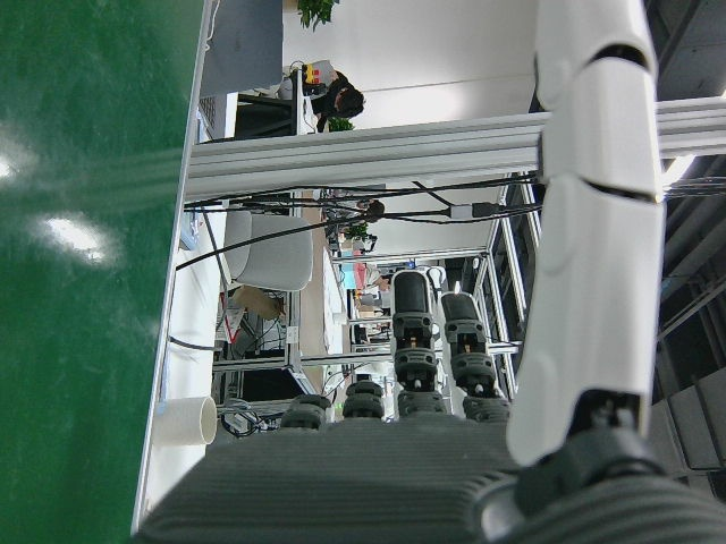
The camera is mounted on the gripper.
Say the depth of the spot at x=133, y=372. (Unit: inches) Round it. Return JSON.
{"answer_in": 12}
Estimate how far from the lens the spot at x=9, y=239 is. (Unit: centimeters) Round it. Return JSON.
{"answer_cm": 21}
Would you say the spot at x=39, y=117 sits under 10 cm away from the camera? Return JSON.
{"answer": false}
